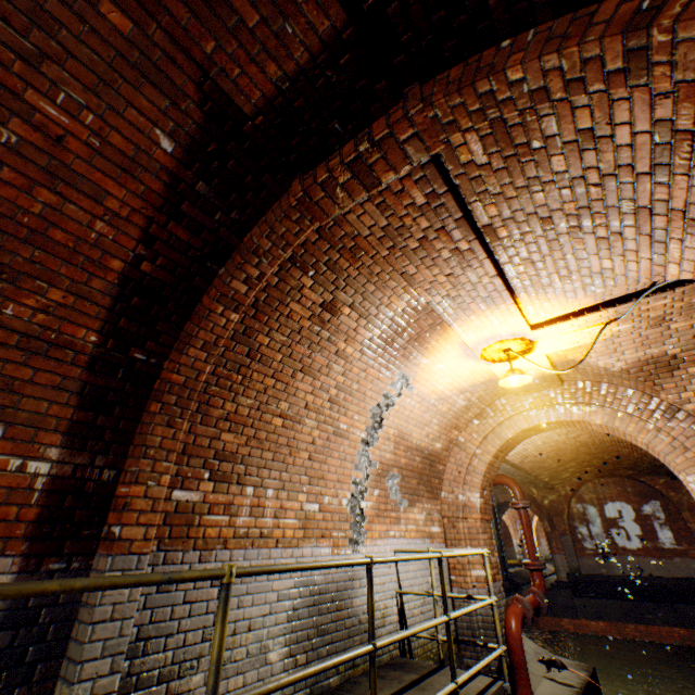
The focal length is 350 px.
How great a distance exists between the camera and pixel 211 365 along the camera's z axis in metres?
3.02

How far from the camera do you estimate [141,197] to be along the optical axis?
2461 millimetres

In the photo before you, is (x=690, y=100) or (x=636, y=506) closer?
(x=690, y=100)

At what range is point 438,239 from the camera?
125 inches

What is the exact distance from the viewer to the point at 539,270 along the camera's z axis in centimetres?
360

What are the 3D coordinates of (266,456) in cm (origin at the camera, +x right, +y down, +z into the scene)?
(-87, 118, 375)

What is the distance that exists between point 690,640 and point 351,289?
18474 millimetres

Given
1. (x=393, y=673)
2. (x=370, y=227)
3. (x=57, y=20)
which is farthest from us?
(x=393, y=673)

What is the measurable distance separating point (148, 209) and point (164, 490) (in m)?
2.11

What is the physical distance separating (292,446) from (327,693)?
244cm

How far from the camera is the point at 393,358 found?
15.7ft

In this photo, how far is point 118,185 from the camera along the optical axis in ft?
7.76

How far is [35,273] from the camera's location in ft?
7.54

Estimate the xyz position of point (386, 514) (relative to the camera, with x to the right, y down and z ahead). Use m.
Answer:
(0.59, 2.53, 5.28)

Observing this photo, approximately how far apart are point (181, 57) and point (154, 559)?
346 centimetres

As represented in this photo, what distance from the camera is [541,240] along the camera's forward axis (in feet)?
10.4

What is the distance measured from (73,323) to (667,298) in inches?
230

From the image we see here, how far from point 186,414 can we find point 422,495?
4.83 meters

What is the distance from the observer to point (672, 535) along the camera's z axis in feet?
49.4

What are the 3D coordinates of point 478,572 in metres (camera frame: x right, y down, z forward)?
(2.31, 3.98, 6.14)

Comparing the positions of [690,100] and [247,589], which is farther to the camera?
[247,589]

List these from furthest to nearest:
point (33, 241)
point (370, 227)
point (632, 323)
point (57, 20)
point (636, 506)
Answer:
point (636, 506)
point (632, 323)
point (370, 227)
point (33, 241)
point (57, 20)

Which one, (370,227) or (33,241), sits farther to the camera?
(370,227)
